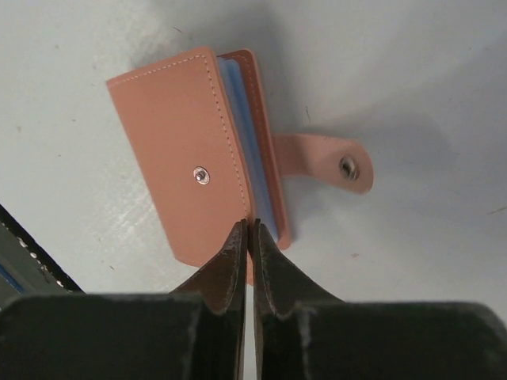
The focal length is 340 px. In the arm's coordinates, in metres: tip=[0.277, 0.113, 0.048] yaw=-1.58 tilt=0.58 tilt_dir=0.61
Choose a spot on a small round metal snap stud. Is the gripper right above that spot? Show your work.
Small round metal snap stud: at (201, 175)
Spot straight below the gripper: (266, 207)
Gap right in the picture: about -0.027 m
Gap up in the picture: about 0.019 m
Picture right, in the arm's axes = (cos(yaw), sin(yaw)) = (cos(-1.58), sin(-1.58)) = (-0.009, -1.000)
Picture up, in the arm's axes = (-sin(yaw), cos(yaw)) = (1.000, -0.009)
Move = gap right * picture right + gap up * picture up = -0.027 * (-0.009, -1.000) + 0.019 * (1.000, -0.009) = (0.019, 0.027) m
Target = tip + move = (0.277, 0.113) + (0.019, 0.027) = (0.296, 0.140) m
Length of the move = sqrt(0.019^2 + 0.027^2) = 0.033 m
Lined up (within 0.02 m)? 0.033 >= 0.02, so no
